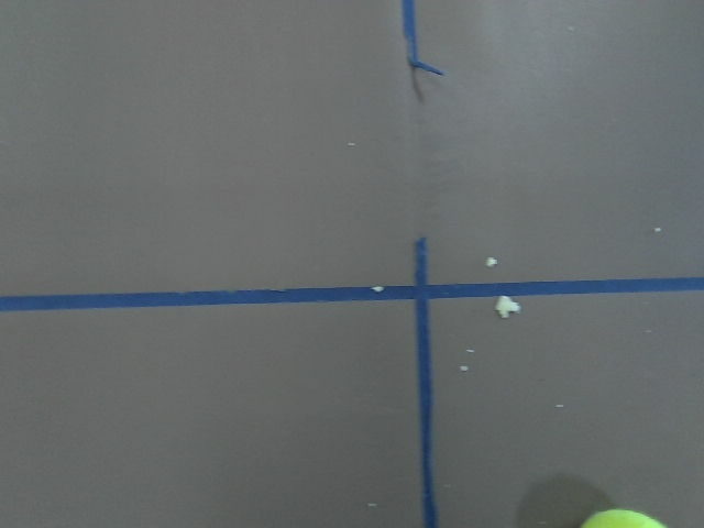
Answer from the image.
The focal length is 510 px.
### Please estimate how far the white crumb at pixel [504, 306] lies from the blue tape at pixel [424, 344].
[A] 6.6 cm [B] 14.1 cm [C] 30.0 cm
A

